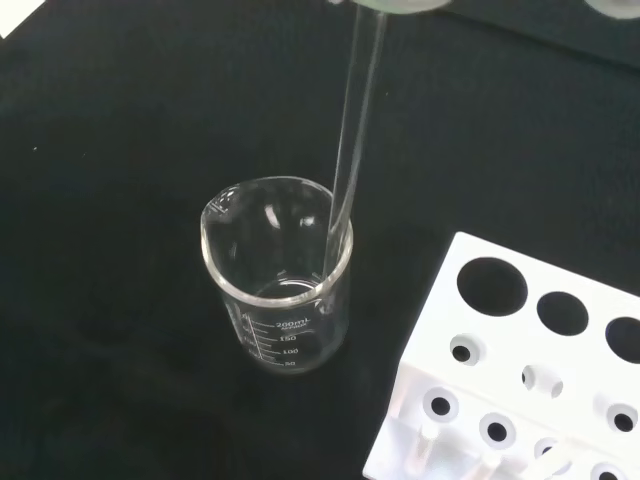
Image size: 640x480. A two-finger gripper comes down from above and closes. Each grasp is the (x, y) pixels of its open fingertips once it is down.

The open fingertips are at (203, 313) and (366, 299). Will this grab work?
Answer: Yes

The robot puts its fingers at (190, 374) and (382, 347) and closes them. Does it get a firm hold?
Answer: No

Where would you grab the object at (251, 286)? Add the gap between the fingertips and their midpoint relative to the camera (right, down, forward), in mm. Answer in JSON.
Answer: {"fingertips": [[191, 280], [373, 250]], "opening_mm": 90, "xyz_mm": [-19, 12, 298]}

